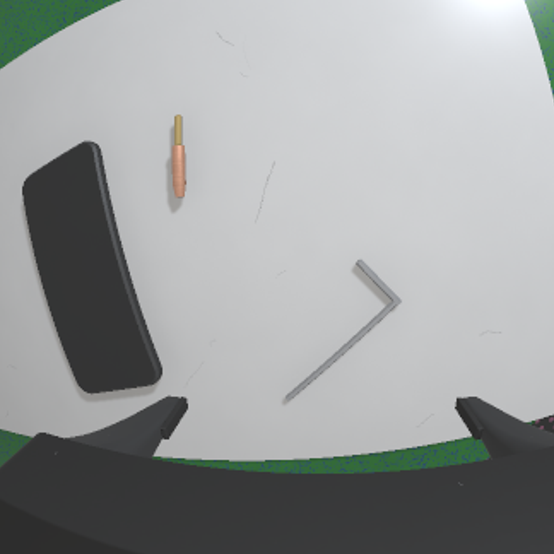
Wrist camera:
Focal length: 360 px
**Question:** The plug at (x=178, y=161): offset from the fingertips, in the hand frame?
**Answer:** 7.6 cm left, 9.7 cm up, 6.9 cm forward

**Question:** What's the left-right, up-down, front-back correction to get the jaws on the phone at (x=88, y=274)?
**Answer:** 14.1 cm left, 3.5 cm up, 7.0 cm forward

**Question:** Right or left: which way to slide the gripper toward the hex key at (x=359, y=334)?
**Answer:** right

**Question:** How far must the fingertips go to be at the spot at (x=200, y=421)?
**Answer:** 12.1 cm

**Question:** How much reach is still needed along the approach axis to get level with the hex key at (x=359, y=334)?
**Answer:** 6.6 cm

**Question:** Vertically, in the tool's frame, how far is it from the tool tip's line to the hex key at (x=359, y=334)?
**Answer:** 0.5 cm up

